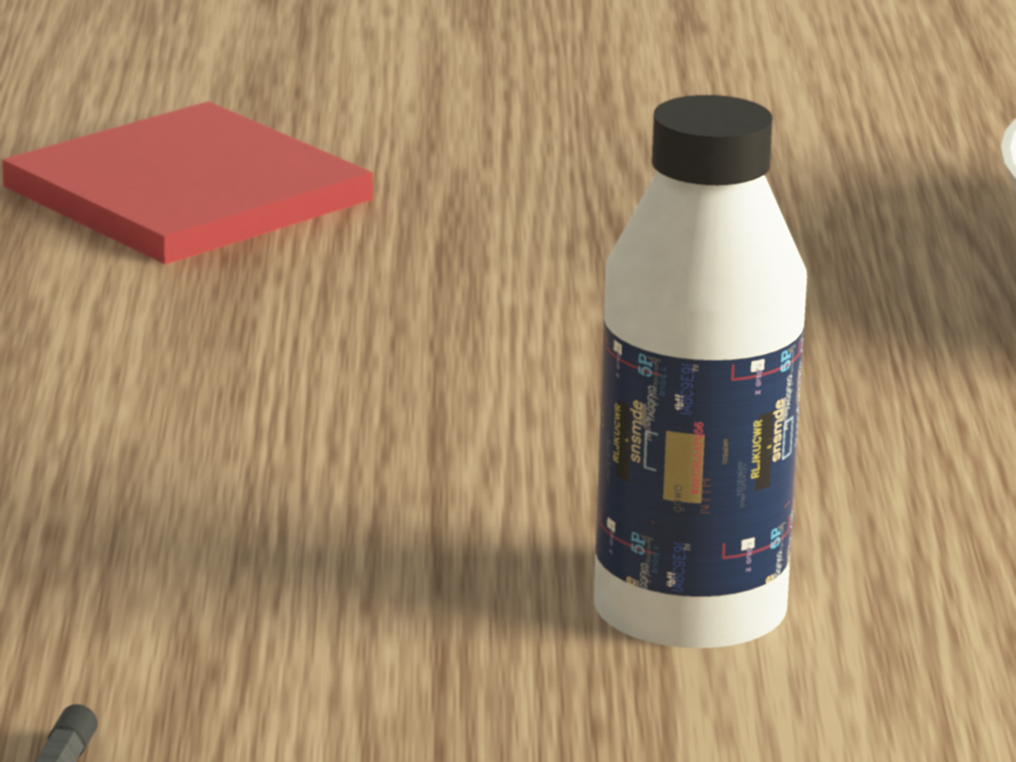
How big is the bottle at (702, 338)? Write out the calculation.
Physical size: about 14.4 cm
Edge pixels: (689, 647), (713, 95)
Apparent size = sqrt((713 - 689)^2 + (647 - 95)^2) = 553 px
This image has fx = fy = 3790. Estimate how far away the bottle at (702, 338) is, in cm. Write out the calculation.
Depth = focal length * physical size / apparent size = 3790 * 14.4 / 553 = 98.7 cm
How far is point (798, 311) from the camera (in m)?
0.962
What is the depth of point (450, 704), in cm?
95.5
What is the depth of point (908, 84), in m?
1.378
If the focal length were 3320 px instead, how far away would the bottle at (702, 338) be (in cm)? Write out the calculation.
Depth = focal length * physical size / apparent size = 3320 * 14.4 / 553 = 86.5 cm
